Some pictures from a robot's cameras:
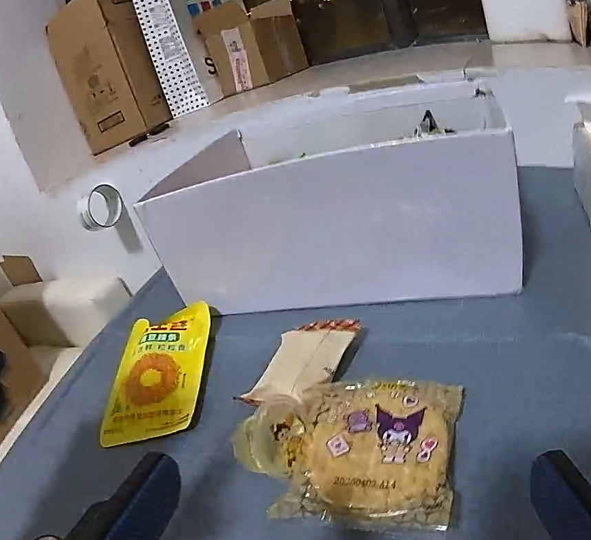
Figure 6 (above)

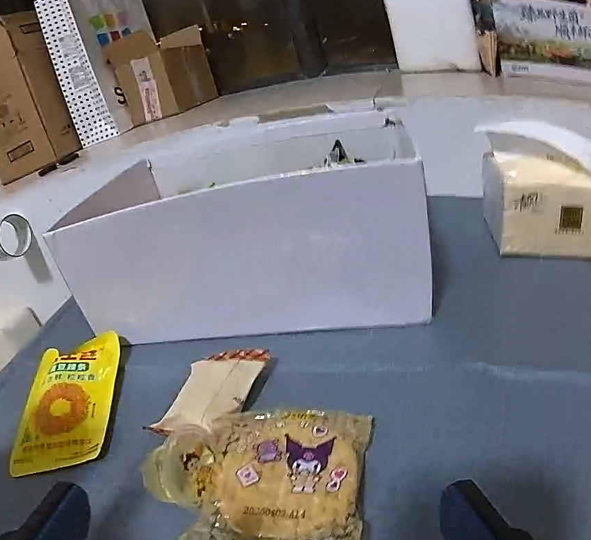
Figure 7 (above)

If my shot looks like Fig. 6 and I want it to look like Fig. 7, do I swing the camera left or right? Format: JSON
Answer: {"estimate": "right"}
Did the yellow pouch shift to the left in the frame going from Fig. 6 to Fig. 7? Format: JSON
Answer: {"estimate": "yes"}
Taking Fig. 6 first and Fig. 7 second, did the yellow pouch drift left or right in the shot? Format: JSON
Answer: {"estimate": "left"}
